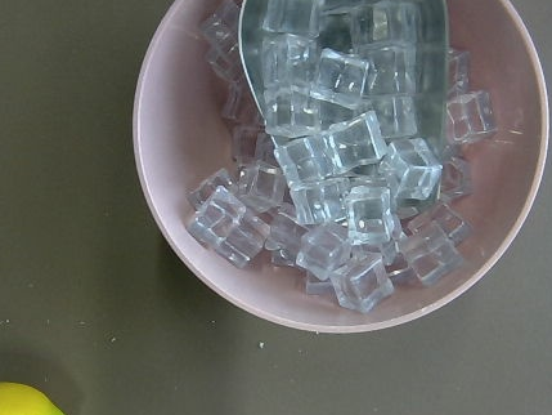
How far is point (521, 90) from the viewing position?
30.0 centimetres

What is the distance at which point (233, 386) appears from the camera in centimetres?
38.5

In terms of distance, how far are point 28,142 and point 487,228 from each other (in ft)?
0.951

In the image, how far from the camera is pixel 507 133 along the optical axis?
31.6cm

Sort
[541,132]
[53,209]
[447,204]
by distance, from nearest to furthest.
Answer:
[541,132] → [447,204] → [53,209]

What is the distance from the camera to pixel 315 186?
30.2 centimetres

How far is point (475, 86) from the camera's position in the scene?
13.24 inches

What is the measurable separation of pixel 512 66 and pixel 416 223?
0.296 feet

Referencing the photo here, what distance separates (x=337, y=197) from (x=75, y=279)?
194mm

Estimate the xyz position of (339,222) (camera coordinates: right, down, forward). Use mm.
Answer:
(32, 8, 303)

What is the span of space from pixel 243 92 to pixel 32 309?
0.663ft

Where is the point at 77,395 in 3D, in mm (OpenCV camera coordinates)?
(-132, 125, 389)

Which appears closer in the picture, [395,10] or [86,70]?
[395,10]

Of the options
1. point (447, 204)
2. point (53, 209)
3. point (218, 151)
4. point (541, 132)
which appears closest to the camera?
point (541, 132)

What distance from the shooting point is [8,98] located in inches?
15.49

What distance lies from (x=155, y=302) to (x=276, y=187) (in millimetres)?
124

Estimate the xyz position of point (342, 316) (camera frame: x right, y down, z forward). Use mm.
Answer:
(34, 56, 303)

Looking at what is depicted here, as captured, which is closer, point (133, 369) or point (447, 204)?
point (447, 204)

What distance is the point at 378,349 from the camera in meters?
0.382

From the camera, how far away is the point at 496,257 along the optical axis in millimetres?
285

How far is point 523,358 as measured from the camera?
378 mm

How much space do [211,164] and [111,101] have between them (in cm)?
8.6

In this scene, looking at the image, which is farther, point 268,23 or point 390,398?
point 390,398
